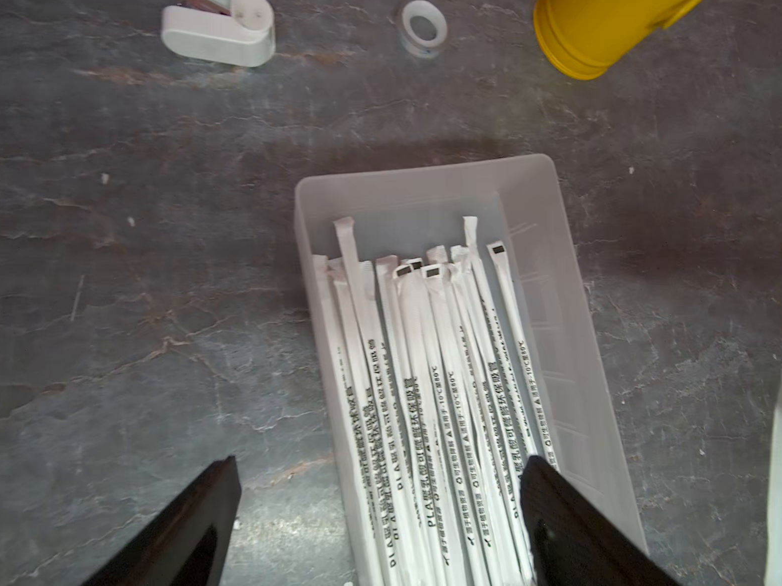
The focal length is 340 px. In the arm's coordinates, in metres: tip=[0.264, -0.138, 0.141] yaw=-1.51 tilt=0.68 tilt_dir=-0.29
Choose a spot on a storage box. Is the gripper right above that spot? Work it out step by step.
Storage box: pixel (405, 206)
Spot straight below the gripper: (322, 397)
Offset right in the picture ≈ 0.058 m
Offset up in the picture ≈ 0.129 m
Picture right, in the arm's axes = (cos(yaw), sin(yaw)) = (cos(-1.51), sin(-1.51)) = (0.061, -0.998)
Picture up, in the arm's axes = (-sin(yaw), cos(yaw)) = (0.998, 0.061)
Move = offset right · picture right + offset up · picture up = 0.058 · (0.061, -0.998) + 0.129 · (0.998, 0.061) = (0.132, -0.050) m
Target = tip + move = (0.264, -0.138) + (0.132, -0.050) = (0.396, -0.188) m
Length of the move = √(0.132² + (-0.050)²) = 0.141 m
Lined up (within 0.02 m)? 0.141 ≥ 0.02, so no
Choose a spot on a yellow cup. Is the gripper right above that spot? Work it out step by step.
Yellow cup: pixel (591, 23)
Spot straight below the gripper: (322, 397)
Offset right in the picture ≈ 0.208 m
Offset up in the picture ≈ 0.277 m
Picture right, in the arm's axes = (cos(yaw), sin(yaw)) = (cos(-1.51), sin(-1.51)) = (0.061, -0.998)
Picture up, in the arm's axes = (-sin(yaw), cos(yaw)) = (0.998, 0.061)
Move = offset right · picture right + offset up · picture up = 0.208 · (0.061, -0.998) + 0.277 · (0.998, 0.061) = (0.289, -0.191) m
Target = tip + move = (0.264, -0.138) + (0.289, -0.191) = (0.553, -0.329) m
Length of the move = √(0.289² + (-0.191)²) = 0.346 m
Lined up (within 0.02 m)? 0.346 ≥ 0.02, so no
